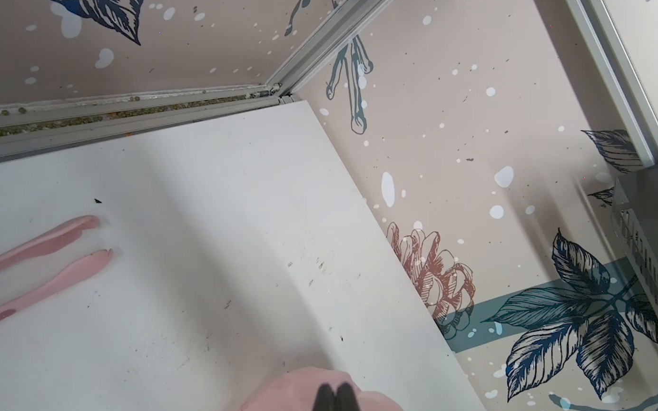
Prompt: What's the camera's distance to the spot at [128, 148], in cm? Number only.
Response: 32.0

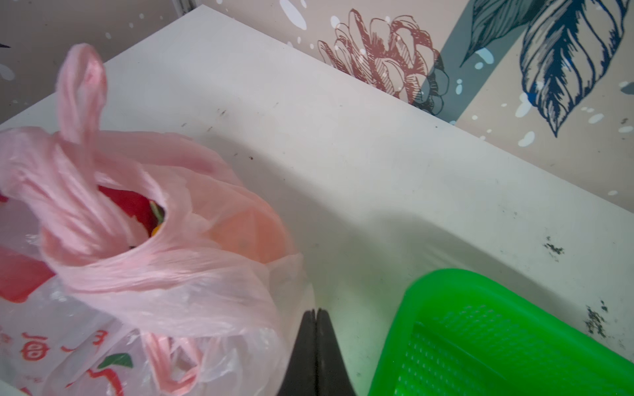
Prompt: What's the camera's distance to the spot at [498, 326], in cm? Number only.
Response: 20.8

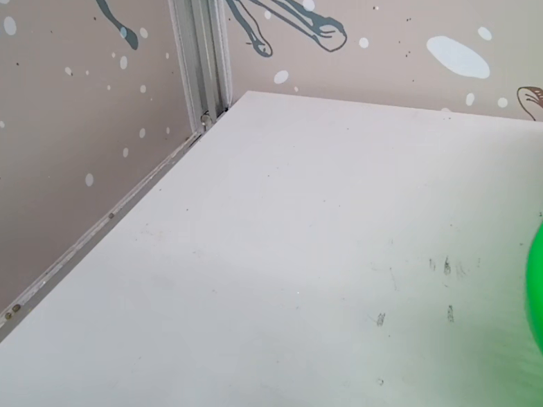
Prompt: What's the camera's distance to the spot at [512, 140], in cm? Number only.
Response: 40.4

